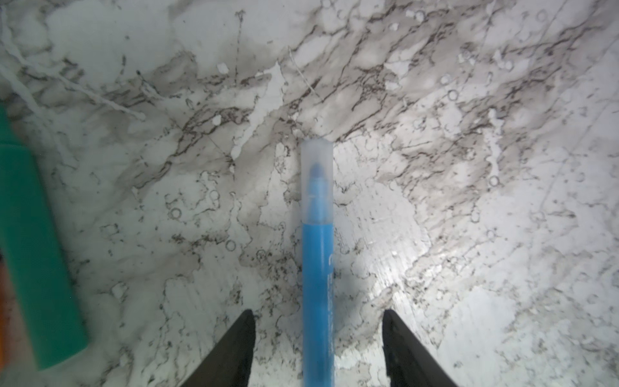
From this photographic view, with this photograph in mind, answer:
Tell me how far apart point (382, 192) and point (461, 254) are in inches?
2.06

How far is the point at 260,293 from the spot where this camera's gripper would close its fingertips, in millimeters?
33

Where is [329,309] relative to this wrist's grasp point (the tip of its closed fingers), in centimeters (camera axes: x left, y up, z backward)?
(-0.6, 0.0, -0.8)

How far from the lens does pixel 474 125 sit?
0.112 m

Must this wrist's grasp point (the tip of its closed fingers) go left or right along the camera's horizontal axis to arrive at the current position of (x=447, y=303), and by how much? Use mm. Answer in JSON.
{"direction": "right", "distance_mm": 70}

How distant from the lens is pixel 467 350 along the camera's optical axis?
11.7 cm

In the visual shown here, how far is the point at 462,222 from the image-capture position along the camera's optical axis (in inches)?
4.48

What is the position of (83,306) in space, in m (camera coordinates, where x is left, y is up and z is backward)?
(0.116, -0.051, -0.107)

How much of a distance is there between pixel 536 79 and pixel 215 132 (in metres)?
0.167

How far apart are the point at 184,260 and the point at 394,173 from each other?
11.4 centimetres

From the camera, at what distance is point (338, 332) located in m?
0.113

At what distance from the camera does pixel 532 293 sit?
0.117 m

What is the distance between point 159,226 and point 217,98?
0.066m

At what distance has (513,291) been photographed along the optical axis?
0.116 meters

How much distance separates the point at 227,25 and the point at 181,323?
0.460 feet

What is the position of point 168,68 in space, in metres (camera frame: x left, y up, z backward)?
(0.071, 0.058, -0.104)

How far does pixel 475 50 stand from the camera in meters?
0.110

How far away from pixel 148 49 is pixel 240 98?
0.157 ft

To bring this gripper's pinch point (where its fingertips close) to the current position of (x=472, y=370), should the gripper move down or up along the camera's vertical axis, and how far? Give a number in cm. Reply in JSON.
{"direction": "down", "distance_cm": 3.8}

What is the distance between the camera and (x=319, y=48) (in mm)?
107

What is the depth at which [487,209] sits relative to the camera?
0.114m

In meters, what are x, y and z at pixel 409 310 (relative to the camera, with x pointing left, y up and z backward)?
(-0.049, -0.056, -0.114)
